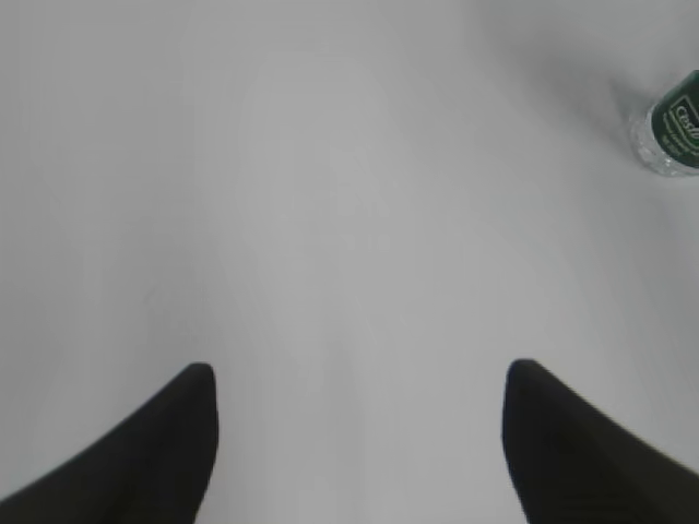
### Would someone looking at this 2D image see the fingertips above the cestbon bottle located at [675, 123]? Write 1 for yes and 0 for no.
0

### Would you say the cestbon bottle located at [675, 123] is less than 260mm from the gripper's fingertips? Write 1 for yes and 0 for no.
0

